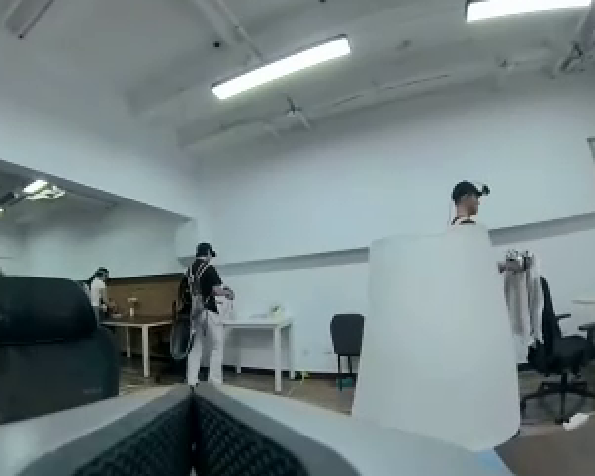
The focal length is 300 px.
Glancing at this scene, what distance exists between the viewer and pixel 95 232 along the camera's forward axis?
4.892m

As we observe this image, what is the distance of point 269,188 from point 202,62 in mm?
1823

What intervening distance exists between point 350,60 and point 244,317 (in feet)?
11.278

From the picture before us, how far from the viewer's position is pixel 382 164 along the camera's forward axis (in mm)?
3653

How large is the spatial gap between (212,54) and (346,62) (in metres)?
1.483

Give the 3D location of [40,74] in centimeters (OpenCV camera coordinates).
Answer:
(-222.4, -157.6, 183.6)

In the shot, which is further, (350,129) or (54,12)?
(350,129)

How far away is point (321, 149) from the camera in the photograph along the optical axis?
152.36 inches

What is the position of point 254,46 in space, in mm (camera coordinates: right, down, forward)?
(-275, -1607, 2263)

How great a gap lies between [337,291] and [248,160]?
2130mm

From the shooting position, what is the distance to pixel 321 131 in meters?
3.884

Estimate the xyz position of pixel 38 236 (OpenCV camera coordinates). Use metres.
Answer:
(-5.711, -0.038, 5.011)

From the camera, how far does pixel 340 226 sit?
3.743 m

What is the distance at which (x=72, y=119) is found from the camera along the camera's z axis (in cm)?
219.0

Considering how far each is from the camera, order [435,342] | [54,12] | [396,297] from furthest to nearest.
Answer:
[54,12]
[396,297]
[435,342]

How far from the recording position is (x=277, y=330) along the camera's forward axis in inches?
130.27

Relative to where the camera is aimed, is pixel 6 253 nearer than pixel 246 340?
No

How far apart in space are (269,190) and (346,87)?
1.600 m

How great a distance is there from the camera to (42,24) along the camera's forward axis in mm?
1708

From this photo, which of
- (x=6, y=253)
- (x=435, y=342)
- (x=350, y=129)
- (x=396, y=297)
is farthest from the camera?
(x=6, y=253)

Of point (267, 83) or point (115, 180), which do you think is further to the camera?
point (267, 83)

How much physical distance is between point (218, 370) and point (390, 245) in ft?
11.434

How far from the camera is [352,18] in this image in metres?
2.415
